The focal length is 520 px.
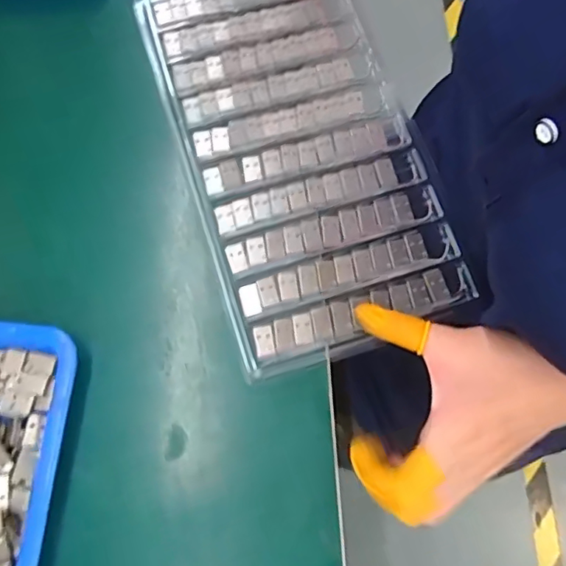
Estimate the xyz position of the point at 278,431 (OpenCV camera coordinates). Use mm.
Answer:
(-3, 90, 329)

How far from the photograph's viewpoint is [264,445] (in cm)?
32.8

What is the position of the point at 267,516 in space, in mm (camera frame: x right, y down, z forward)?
(-10, 135, 318)

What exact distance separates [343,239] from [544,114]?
0.15 meters

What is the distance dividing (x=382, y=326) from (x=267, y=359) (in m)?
0.07

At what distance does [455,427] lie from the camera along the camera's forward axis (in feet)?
0.96

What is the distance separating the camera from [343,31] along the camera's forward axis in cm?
37.7

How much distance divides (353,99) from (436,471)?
9.66 inches

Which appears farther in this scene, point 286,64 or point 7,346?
point 286,64

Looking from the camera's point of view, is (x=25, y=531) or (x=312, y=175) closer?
(x=25, y=531)

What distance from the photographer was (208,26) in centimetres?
37.0

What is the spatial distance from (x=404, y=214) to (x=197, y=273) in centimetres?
14.4

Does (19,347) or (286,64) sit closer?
(19,347)

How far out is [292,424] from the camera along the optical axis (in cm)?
33.0

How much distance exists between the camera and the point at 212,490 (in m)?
0.32

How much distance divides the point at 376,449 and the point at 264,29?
11.66 inches

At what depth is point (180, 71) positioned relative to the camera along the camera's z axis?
361 millimetres

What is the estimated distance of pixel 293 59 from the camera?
0.37 metres

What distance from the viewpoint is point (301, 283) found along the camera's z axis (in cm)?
33.6

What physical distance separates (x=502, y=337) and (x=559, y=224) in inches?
3.80

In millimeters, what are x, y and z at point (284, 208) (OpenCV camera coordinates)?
(0, -50, 347)
